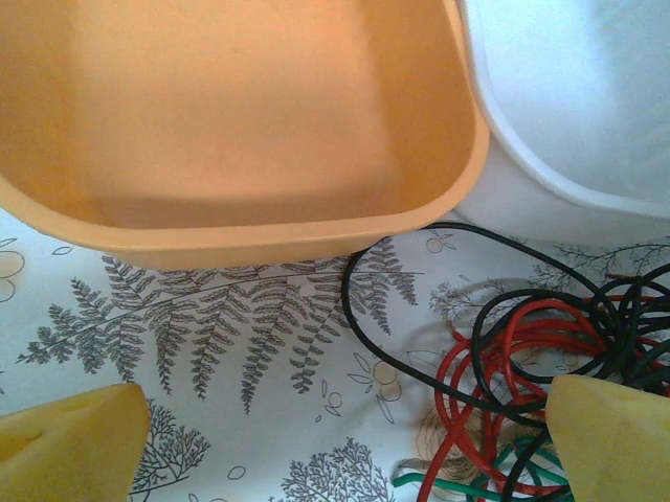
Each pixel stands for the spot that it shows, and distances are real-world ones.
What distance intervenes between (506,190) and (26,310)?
191mm

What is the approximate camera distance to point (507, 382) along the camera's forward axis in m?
0.172

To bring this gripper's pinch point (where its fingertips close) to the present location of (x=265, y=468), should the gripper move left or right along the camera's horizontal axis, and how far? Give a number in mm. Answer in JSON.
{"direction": "left", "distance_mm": 29}

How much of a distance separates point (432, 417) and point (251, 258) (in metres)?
0.102

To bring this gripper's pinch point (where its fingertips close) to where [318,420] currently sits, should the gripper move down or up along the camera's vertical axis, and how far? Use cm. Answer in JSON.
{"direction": "down", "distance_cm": 3.3}

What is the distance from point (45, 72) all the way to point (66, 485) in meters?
0.163

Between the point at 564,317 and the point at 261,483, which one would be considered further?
the point at 564,317

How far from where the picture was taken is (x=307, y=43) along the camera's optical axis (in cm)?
21.6

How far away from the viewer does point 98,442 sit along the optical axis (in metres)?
0.077

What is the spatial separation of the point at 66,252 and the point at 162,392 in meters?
0.067

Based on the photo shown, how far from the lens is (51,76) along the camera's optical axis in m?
0.166

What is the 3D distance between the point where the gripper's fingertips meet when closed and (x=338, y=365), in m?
0.079

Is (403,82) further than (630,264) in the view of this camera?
No

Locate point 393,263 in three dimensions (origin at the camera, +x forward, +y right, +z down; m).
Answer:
(0.192, 0.026, 0.005)

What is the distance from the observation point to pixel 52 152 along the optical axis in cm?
15.8

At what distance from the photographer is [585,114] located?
0.254 metres

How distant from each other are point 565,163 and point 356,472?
0.202 meters

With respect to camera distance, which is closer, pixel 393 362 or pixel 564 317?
pixel 393 362

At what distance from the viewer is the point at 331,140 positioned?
201mm

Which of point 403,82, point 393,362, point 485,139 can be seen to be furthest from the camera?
point 403,82

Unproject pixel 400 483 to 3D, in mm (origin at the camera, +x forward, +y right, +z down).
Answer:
(162, 25, 93)

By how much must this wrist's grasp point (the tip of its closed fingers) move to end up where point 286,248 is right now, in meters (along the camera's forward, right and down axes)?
(0.038, -0.019, -0.035)

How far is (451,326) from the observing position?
0.622ft

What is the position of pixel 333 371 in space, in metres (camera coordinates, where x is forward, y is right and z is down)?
(0.170, -0.002, 0.050)

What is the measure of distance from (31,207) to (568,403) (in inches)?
5.26

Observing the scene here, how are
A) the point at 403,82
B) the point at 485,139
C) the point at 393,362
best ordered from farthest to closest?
the point at 403,82, the point at 393,362, the point at 485,139

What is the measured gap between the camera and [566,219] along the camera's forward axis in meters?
0.174
